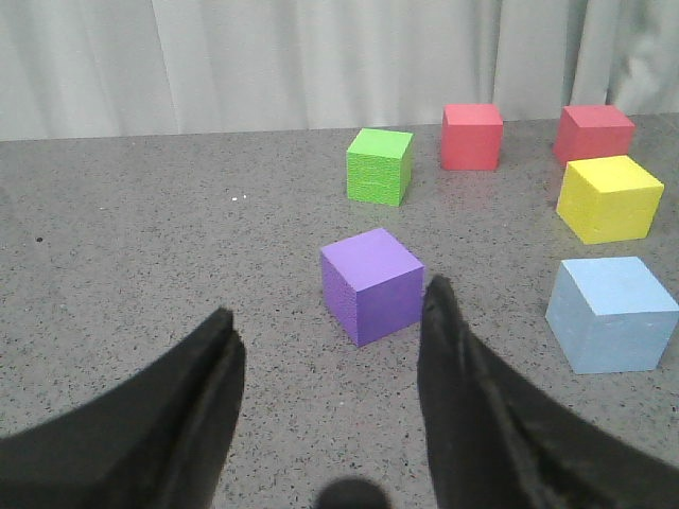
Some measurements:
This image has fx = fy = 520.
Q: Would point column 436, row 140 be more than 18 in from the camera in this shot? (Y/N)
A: Y.
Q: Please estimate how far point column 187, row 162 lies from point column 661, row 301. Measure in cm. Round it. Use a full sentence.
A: Point column 187, row 162 and point column 661, row 301 sit about 54 cm from each other.
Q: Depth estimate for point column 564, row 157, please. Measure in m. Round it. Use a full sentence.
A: Looking through the camera, point column 564, row 157 is about 0.62 m away.
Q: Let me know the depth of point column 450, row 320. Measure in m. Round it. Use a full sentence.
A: Point column 450, row 320 sits 0.11 m from the camera.
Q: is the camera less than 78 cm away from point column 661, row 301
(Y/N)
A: Y.
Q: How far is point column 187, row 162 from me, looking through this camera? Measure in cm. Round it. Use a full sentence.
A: The z-distance from the camera to point column 187, row 162 is 67 cm.
